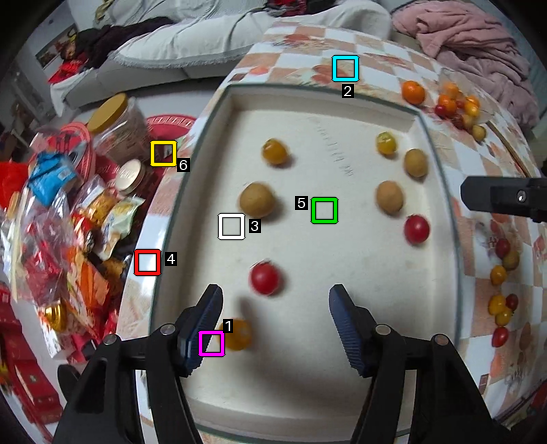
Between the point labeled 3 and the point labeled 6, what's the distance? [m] Estimated: 0.404 m.
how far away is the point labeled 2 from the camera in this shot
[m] It's roughly 0.238 m from the lens.
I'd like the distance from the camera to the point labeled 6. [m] It's about 0.429 m away.
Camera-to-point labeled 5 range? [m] The camera is 0.158 m from the point labeled 5.
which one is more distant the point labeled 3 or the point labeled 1 The point labeled 3.
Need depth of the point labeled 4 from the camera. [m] It's roughly 0.155 m from the lens.
